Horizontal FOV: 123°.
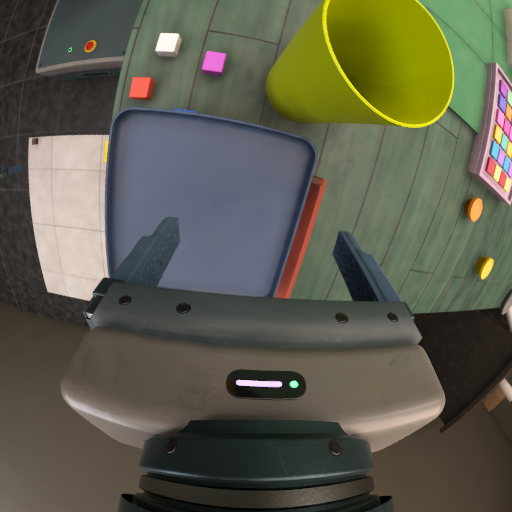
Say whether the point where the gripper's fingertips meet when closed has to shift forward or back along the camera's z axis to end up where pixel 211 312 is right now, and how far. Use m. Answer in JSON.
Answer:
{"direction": "back", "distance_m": 0.093}

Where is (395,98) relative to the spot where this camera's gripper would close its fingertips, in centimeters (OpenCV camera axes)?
(11.8, -12.2, -1.4)

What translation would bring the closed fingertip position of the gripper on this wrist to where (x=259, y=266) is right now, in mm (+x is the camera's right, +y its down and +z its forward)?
(2, 26, 114)

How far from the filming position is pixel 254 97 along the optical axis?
24.7 cm

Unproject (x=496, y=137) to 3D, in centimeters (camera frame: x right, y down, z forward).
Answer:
(49.2, -24.3, 26.4)

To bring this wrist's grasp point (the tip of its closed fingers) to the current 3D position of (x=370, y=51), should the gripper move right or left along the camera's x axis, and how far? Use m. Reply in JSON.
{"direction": "right", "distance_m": 0.106}

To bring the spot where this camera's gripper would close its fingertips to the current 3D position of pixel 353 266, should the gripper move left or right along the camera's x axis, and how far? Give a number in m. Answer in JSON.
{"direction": "right", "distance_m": 0.055}

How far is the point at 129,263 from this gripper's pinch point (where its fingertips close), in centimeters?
8.7

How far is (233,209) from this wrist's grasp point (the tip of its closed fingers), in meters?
0.09

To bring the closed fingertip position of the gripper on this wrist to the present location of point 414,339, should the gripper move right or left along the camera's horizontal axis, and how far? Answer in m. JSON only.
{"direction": "right", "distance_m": 0.052}

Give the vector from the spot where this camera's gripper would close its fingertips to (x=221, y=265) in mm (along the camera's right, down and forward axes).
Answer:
(-41, 25, 106)

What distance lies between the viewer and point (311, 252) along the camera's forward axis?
0.36m

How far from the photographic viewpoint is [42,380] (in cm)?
81.4

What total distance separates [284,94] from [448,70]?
0.479ft

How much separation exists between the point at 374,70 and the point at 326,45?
137 mm

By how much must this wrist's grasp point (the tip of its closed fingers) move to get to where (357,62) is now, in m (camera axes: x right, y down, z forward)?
(0.105, -0.189, 0.013)

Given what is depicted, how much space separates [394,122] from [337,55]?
0.554 ft

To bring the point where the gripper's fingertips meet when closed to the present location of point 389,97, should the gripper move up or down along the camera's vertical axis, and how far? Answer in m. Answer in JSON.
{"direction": "up", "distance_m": 0.127}

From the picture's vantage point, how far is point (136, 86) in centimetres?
20.0

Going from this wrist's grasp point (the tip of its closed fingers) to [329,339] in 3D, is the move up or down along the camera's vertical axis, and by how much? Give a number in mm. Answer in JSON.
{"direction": "down", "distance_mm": 38}
